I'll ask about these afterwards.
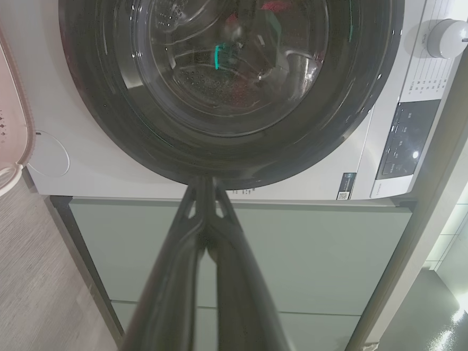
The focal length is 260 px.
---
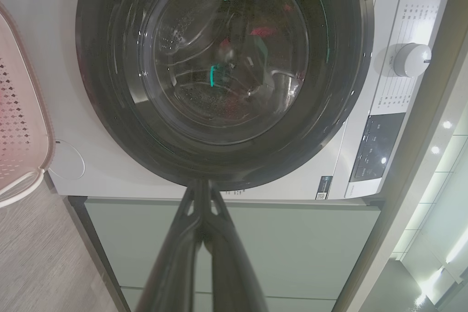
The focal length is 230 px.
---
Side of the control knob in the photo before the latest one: right.
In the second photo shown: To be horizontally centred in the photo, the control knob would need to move left.
